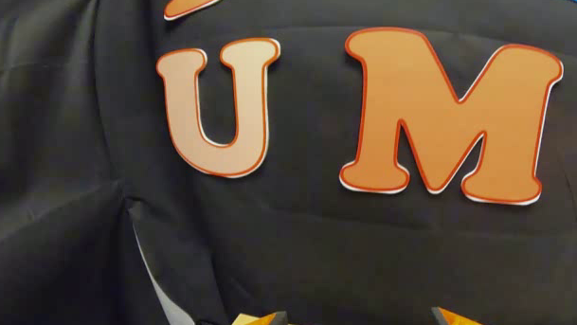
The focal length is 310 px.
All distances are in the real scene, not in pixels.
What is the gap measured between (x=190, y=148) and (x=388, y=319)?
655 mm

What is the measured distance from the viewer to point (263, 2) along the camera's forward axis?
52.3 centimetres

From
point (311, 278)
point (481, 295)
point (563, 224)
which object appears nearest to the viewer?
point (563, 224)

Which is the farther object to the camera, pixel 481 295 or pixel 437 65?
pixel 481 295

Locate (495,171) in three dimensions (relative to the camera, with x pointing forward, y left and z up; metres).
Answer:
(0.433, -0.352, -0.012)

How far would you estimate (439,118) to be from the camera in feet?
1.478

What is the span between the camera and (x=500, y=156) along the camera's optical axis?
42.4 centimetres

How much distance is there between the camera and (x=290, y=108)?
552 millimetres

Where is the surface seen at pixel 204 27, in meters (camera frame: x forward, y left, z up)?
(0.587, 0.198, 0.331)

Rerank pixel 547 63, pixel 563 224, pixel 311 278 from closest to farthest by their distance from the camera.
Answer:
pixel 547 63
pixel 563 224
pixel 311 278

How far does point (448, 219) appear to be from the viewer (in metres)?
0.487

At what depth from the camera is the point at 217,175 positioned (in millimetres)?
689

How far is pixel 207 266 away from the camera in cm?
90.7

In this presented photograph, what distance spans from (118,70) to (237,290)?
31.33 inches

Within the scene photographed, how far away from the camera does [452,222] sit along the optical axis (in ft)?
1.590

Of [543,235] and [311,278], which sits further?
[311,278]

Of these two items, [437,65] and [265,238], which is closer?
[437,65]

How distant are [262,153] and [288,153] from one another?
0.191ft

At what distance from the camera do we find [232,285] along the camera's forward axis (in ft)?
2.754

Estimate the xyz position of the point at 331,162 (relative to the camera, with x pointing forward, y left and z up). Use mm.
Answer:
(549, -77, 0)

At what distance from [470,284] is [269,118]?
563mm

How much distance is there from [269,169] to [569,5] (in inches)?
28.32

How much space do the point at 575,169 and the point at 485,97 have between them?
0.801 ft
